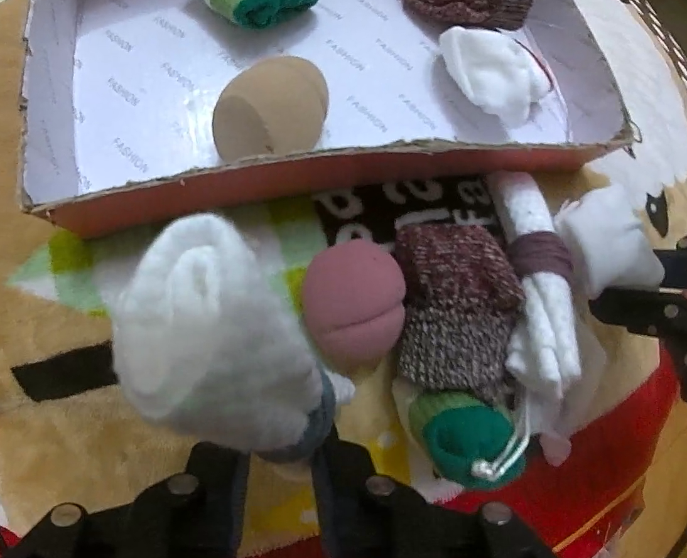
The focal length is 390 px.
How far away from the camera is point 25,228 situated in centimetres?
12.4

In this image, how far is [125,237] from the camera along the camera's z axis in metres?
0.136

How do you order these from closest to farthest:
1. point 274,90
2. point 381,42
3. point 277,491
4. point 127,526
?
1. point 127,526
2. point 274,90
3. point 277,491
4. point 381,42

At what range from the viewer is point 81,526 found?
0.049 m

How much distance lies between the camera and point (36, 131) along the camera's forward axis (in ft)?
0.317

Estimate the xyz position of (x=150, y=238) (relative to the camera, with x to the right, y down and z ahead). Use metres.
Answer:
(-0.076, -0.018, 0.139)

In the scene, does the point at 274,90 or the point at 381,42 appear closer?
the point at 274,90

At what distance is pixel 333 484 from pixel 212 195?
10.1cm

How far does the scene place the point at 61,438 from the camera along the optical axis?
0.128 metres

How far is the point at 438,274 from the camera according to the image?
0.432 ft

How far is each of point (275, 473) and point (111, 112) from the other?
18.2 centimetres

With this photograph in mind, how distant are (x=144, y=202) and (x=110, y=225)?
1.00 inches

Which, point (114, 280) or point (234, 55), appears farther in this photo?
point (234, 55)

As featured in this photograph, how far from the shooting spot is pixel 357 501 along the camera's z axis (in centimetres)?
7.3

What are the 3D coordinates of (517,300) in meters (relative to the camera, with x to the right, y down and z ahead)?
(0.062, 0.006, 0.128)

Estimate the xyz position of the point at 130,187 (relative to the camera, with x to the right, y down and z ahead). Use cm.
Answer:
(-6.1, -2.8, 9.8)

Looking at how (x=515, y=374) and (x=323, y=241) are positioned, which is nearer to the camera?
(x=515, y=374)

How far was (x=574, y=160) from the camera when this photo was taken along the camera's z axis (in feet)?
0.569

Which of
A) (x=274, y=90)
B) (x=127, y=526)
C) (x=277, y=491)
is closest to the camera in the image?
(x=127, y=526)

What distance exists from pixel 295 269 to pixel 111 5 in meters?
0.181

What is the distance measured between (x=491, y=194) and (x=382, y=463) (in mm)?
140

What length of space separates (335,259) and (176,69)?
0.118m

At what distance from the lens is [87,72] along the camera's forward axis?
5.41 inches
